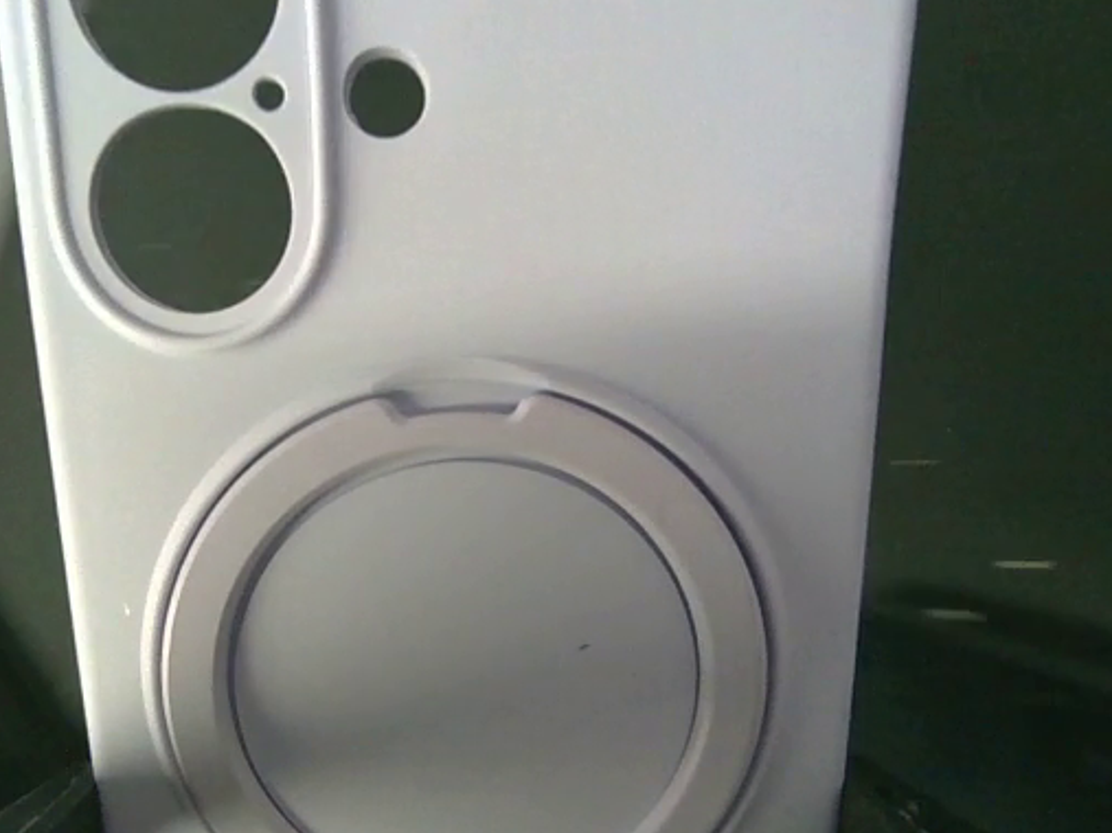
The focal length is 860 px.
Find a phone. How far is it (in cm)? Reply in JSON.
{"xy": [459, 297], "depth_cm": 7.4}
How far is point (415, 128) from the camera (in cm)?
7.1
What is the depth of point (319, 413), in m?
0.076
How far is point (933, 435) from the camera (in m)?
0.196
